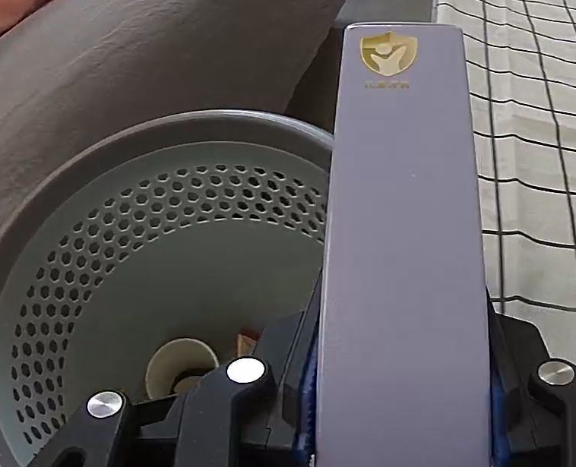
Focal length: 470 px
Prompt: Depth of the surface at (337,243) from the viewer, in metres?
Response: Roughly 0.091 metres.

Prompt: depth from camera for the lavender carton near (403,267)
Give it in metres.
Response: It's about 0.087 metres away.

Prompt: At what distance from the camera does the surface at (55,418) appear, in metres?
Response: The surface at (55,418) sits about 0.261 metres away.

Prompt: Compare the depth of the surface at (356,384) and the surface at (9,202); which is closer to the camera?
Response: I'd say the surface at (356,384).

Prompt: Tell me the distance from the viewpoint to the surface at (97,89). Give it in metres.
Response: It's 0.365 metres away.

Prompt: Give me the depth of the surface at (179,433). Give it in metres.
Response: Roughly 0.071 metres.

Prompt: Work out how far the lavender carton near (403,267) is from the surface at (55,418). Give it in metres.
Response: They're about 0.274 metres apart.

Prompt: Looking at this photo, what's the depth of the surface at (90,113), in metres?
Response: The depth is 0.358 metres.

